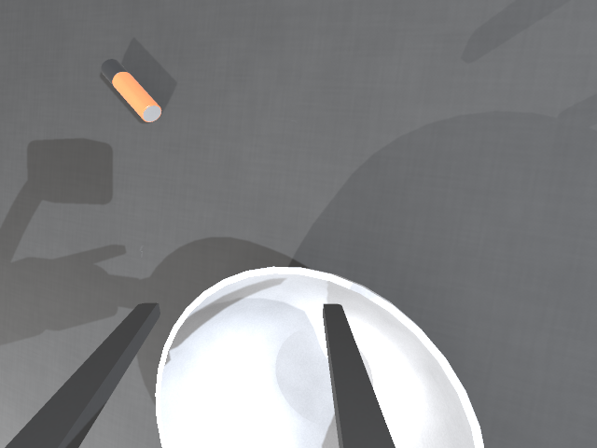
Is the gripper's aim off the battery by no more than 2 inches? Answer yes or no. no
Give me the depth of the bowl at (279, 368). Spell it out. eight inches
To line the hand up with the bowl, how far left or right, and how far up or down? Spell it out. right by zero inches, down by three inches
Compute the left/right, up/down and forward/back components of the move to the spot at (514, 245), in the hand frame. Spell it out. right by five inches, up by zero inches, forward by one inch
